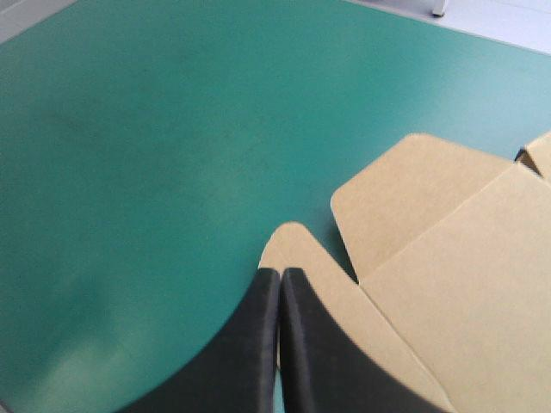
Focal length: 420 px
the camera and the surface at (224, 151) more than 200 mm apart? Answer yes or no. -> yes
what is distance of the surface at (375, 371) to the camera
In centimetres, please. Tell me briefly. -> The camera is separated from the surface at (375, 371) by 7.2 cm.
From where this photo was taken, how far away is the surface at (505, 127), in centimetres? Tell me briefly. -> From where the picture was taken, the surface at (505, 127) is about 51.6 cm away.
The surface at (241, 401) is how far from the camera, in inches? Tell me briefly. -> The surface at (241, 401) sits 2.4 in from the camera.
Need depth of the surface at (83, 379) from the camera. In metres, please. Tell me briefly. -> The range from the camera to the surface at (83, 379) is 0.374 m.
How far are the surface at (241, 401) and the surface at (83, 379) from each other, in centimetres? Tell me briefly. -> The estimated distance from the surface at (83, 379) to the surface at (241, 401) is 37.9 cm.
